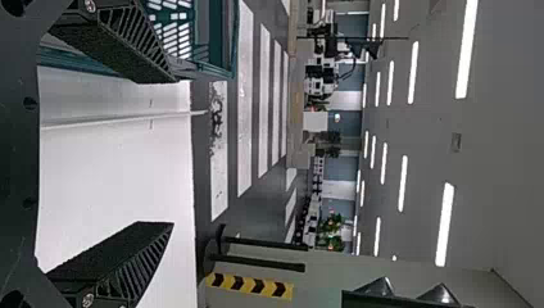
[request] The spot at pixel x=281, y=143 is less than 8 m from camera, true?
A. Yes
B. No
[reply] A
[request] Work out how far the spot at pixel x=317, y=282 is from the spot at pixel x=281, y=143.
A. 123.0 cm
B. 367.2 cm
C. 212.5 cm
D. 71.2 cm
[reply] B
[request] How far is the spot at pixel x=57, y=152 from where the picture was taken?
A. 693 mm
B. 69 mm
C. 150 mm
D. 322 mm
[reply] D
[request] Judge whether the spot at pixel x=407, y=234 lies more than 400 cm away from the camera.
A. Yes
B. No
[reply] A
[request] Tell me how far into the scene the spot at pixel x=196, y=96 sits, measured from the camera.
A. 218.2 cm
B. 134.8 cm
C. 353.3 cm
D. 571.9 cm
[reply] A
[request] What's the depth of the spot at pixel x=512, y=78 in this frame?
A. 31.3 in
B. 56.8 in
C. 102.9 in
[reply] C
